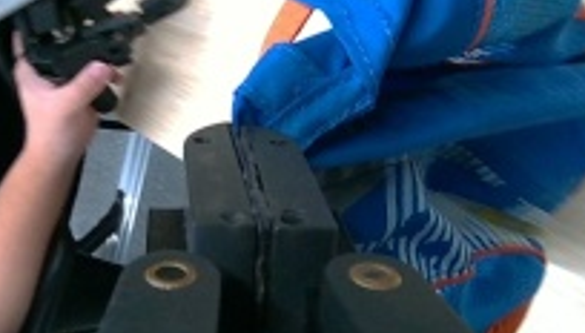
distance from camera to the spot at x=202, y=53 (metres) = 0.504
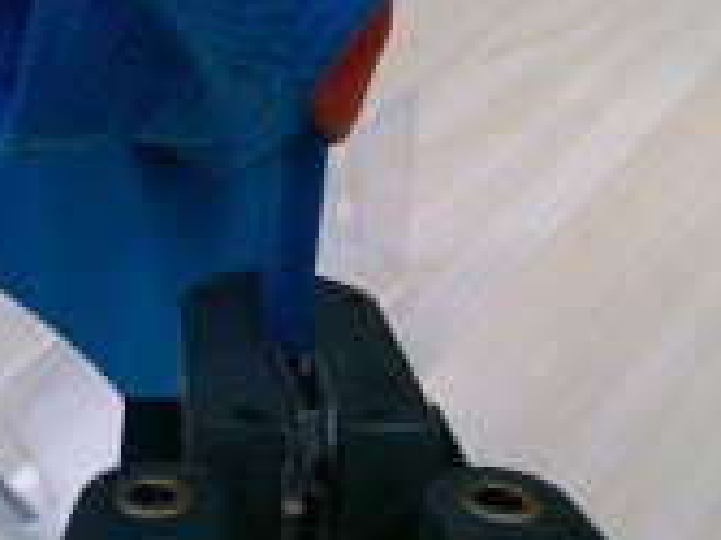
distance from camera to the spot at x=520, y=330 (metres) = 0.298
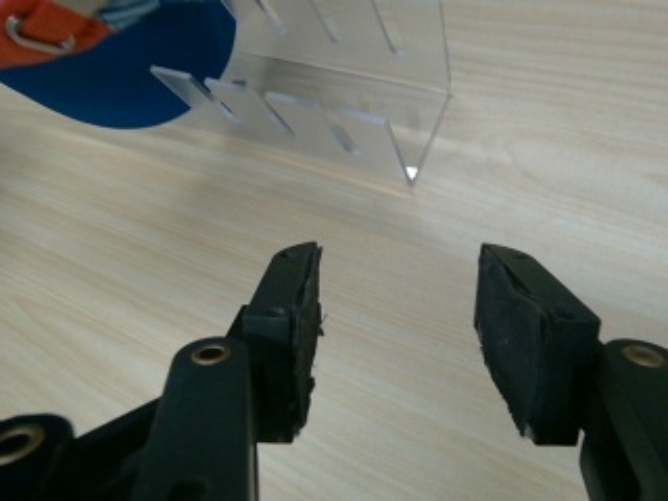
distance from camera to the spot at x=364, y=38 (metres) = 0.270
